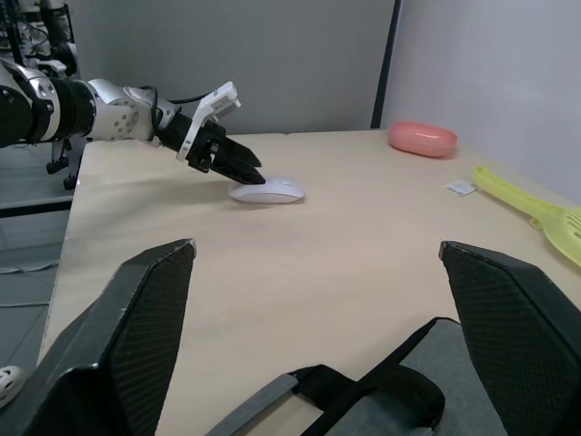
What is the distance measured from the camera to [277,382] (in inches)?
11.54

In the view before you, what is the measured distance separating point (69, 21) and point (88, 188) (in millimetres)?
319

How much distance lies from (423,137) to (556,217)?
0.310 metres

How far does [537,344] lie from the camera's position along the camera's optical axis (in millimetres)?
66

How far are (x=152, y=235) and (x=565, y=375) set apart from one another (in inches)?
17.24

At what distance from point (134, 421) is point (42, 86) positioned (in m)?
0.402

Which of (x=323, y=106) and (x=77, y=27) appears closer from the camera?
(x=77, y=27)

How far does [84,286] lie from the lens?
365mm

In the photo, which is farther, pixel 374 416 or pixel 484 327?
pixel 374 416

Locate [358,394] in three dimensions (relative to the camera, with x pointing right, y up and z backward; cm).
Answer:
(4.6, -11.7, -25.1)

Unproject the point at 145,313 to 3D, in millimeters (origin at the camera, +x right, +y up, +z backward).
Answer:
(-27, -17, -69)

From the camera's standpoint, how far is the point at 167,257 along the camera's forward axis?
8.4 centimetres

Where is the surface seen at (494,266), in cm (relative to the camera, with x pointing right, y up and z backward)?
(4.3, -1.0, -7.9)

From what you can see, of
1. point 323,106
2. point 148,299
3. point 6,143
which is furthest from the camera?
point 323,106

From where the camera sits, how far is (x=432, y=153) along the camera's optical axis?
0.774 meters

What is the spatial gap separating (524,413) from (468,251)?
0.035 m

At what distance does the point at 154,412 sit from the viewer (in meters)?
0.071

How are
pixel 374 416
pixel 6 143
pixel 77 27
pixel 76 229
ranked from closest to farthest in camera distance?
pixel 374 416 < pixel 6 143 < pixel 76 229 < pixel 77 27

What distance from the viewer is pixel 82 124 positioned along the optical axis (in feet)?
1.328

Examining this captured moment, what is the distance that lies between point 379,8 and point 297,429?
0.869 metres

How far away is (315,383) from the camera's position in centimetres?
29.3

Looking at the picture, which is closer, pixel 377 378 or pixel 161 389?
pixel 161 389

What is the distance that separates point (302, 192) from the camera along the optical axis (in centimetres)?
56.1
